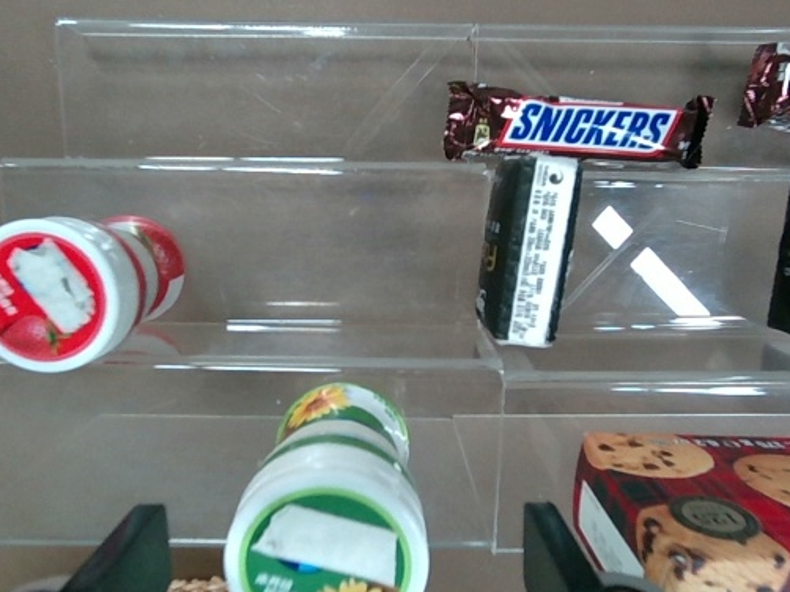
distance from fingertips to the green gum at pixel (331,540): 1.0 centimetres
